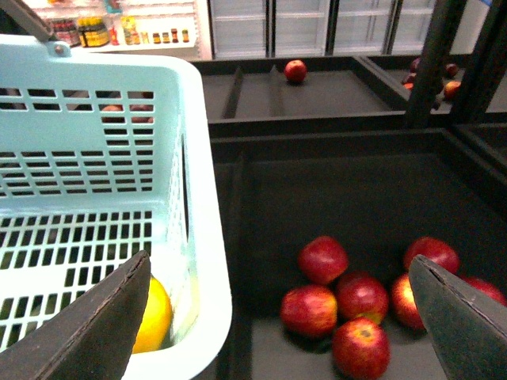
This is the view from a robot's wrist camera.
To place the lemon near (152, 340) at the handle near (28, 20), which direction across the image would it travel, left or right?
left
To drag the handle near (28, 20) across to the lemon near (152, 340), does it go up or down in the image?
down
